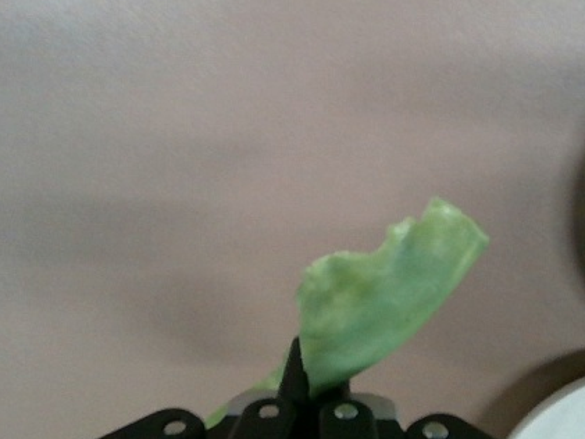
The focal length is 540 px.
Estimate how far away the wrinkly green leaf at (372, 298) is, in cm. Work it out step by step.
Real span: about 5.8 cm
Opposite edges: (300, 336), (487, 239)
Span in pixels = sqrt((487 - 300)^2 + (336 - 239)^2) = 211 px
Distance from the camera = focal length * real span / span in pixels = 540 * 5.8 / 211 = 14.8 cm
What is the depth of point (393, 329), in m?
0.133
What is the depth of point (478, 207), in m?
0.295
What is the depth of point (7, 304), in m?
0.298
